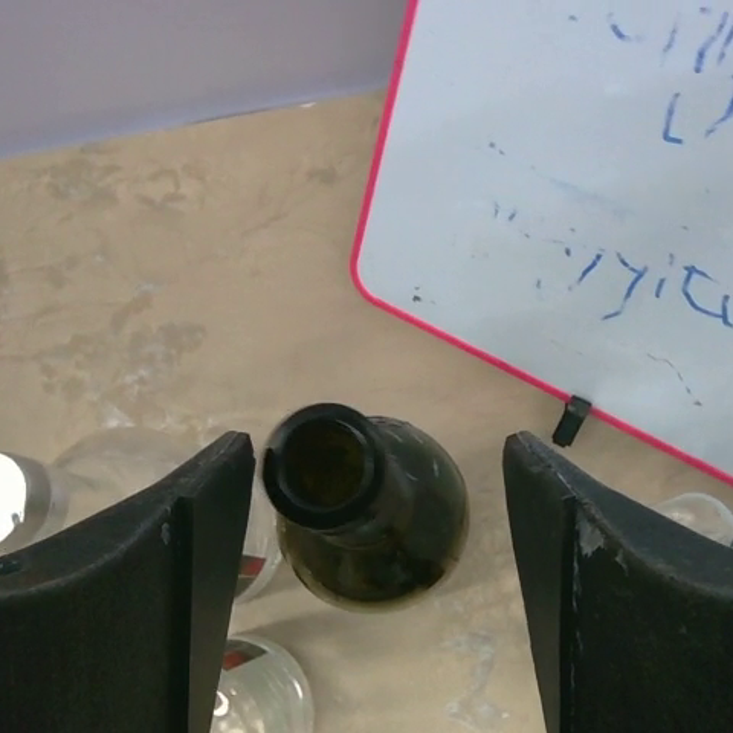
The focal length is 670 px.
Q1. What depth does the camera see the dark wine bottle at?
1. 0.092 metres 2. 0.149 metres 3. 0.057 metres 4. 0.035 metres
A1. 2. 0.149 metres

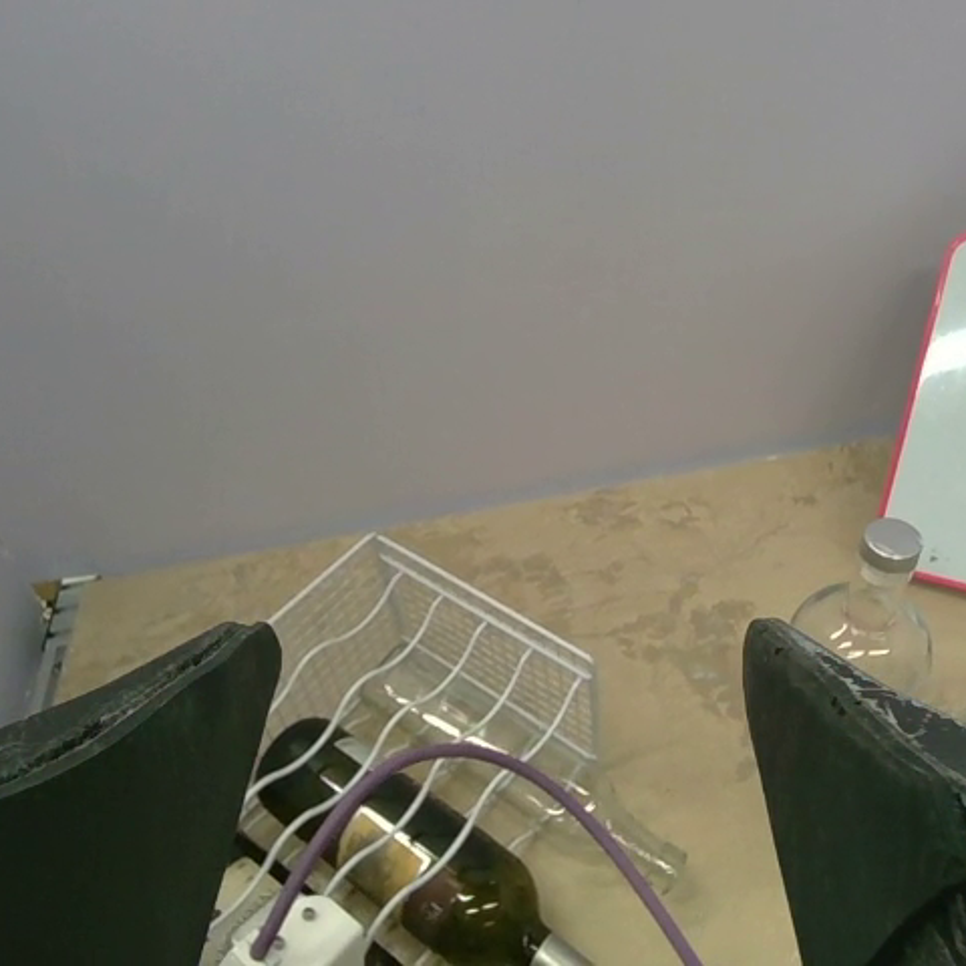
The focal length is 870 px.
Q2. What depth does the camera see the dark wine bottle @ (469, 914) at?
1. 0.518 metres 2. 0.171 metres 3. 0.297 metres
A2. 1. 0.518 metres

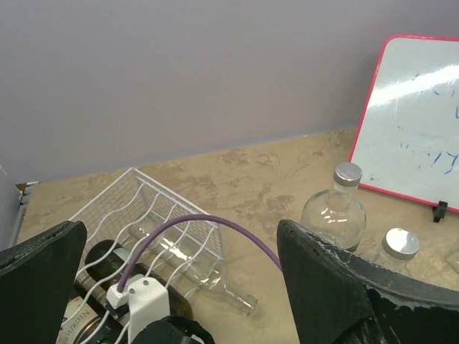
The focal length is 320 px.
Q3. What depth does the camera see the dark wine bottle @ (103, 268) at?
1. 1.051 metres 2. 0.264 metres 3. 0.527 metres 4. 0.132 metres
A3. 3. 0.527 metres

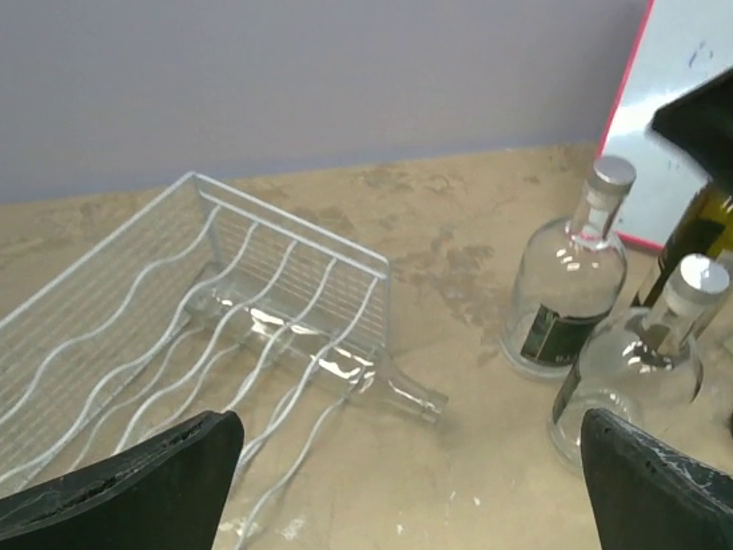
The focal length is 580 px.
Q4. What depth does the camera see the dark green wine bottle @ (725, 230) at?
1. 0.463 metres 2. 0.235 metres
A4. 1. 0.463 metres

